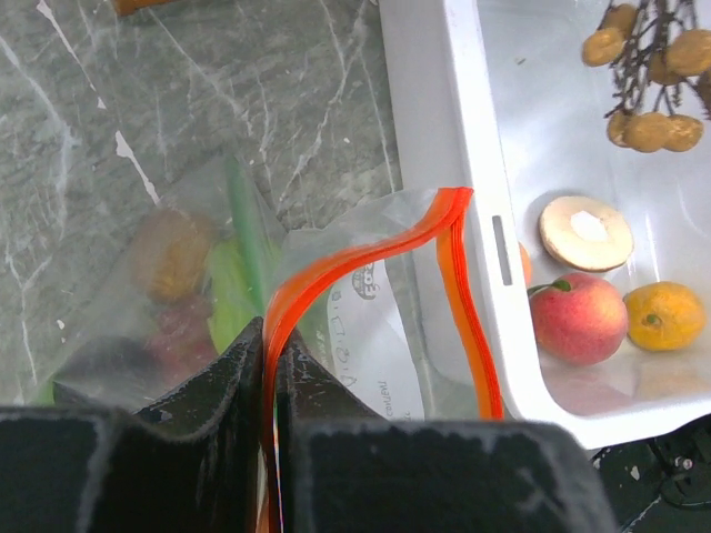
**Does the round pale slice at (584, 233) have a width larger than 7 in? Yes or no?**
No

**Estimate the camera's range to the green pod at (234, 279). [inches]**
Approximately 14.1 in

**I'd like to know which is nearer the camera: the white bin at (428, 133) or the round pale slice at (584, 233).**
The white bin

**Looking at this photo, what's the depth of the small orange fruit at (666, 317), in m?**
Approximately 0.396 m

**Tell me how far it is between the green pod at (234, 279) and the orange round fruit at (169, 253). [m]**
Approximately 0.051 m

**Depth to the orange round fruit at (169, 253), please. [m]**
Approximately 0.352 m

